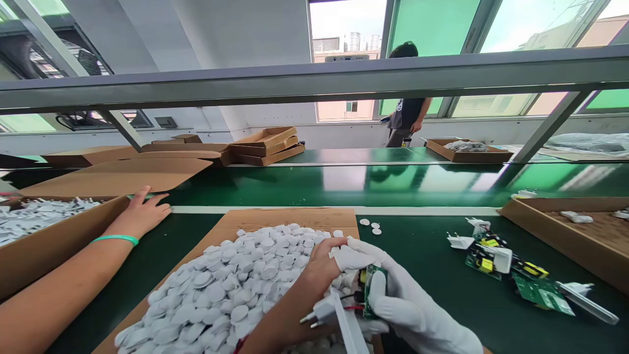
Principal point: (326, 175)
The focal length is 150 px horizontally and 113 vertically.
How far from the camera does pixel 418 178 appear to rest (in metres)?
3.22

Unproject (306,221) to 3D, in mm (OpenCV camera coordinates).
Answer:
(-56, 169, 424)

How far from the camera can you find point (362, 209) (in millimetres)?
455

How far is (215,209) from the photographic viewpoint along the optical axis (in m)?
0.50

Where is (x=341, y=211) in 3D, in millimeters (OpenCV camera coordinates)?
(42, 139, 446)

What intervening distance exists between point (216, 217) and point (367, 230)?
46.1 cm

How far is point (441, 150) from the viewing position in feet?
3.12

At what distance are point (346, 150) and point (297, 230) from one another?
3.502 ft

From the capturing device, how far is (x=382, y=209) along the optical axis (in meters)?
0.45

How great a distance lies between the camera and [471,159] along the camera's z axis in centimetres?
154.3

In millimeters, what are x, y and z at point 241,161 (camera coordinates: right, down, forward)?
(-561, -122, 1008)

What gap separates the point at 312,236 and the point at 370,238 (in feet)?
0.49

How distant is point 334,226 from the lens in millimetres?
406

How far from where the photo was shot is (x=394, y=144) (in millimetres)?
1726

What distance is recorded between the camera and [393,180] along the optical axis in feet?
9.18
